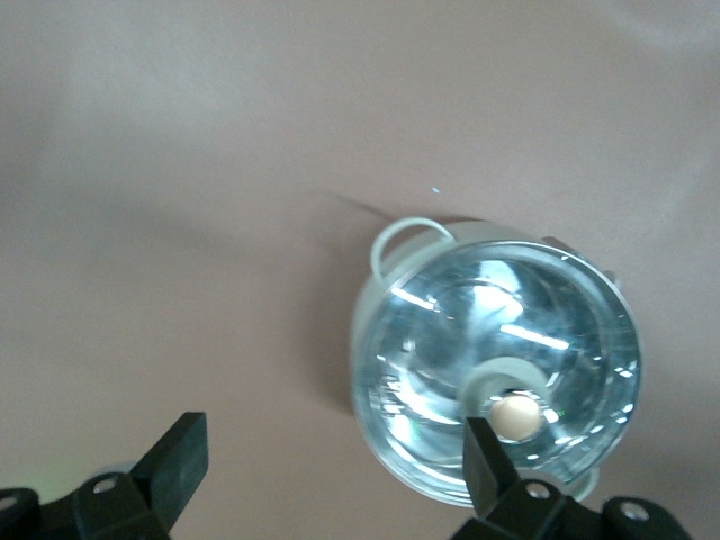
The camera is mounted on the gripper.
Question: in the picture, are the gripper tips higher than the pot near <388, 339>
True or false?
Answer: False

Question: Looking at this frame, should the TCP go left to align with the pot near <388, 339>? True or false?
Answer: False

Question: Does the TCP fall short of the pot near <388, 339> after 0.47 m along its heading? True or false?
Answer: False

